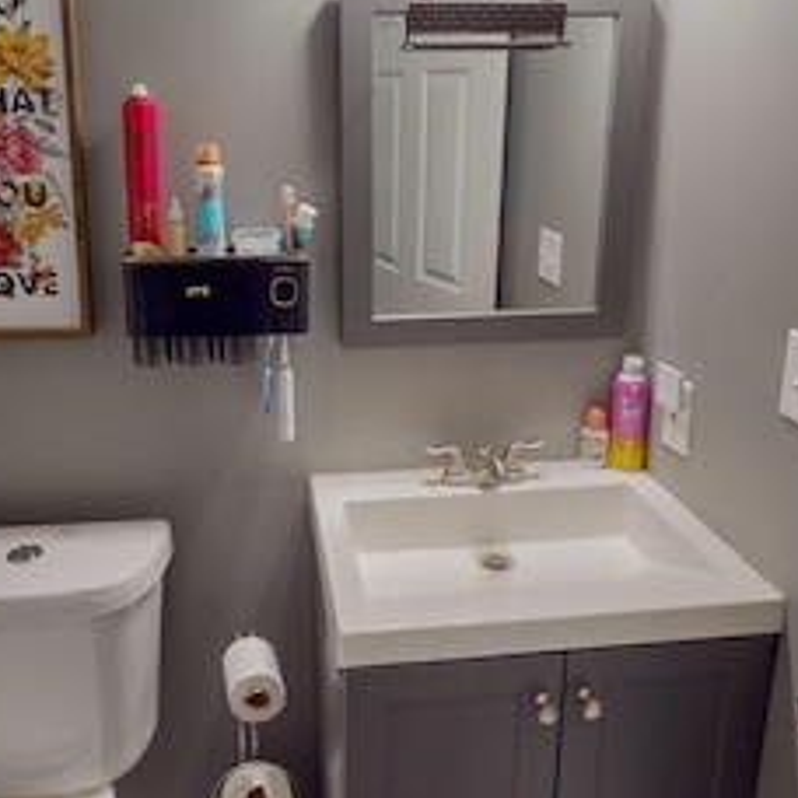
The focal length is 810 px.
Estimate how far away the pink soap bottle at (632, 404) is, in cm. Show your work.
Edges: (635, 352), (626, 471)
Actual size: about 22.4 cm
Apparent size = sqrt((635 - 626)^2 + (471 - 352)^2) = 119 px
Distance = focal length * actual size / apparent size = 810 * 22.4 / 119 = 152.5 cm
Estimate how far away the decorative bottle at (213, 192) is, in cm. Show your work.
Edges: (211, 142), (211, 254)
Actual size: about 18.1 cm
Apparent size = 254 - 142 = 112 px
Distance = focal length * actual size / apparent size = 810 * 18.1 / 112 = 130.9 cm
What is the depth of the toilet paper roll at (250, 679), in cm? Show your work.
Edges: (254, 634), (254, 725)
Actual size: about 14.4 cm
Apparent size = 725 - 634 = 91 px
Distance = focal length * actual size / apparent size = 810 * 14.4 / 91 = 128.2 cm
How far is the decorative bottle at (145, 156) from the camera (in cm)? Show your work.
Edges: (139, 84), (146, 247)
Actual size: about 25.8 cm
Apparent size = sqrt((146 - 139)^2 + (247 - 84)^2) = 163 px
Distance = focal length * actual size / apparent size = 810 * 25.8 / 163 = 128.2 cm
